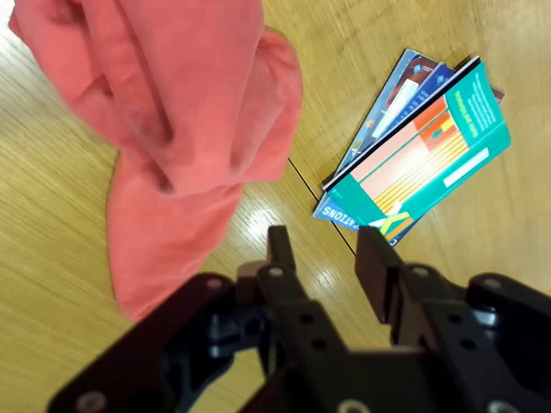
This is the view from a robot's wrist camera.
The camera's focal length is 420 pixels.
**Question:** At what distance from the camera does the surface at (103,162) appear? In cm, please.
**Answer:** Roughly 50 cm from the viewpoint.

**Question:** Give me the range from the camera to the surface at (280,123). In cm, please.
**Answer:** It's about 53 cm away.

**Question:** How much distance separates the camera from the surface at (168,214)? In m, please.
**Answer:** I'd estimate 0.56 m.

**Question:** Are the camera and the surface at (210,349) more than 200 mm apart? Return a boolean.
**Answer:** False

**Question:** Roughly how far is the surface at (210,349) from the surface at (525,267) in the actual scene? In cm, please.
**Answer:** My estimate is 116 cm.

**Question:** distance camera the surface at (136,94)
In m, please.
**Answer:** 0.39 m from the camera.

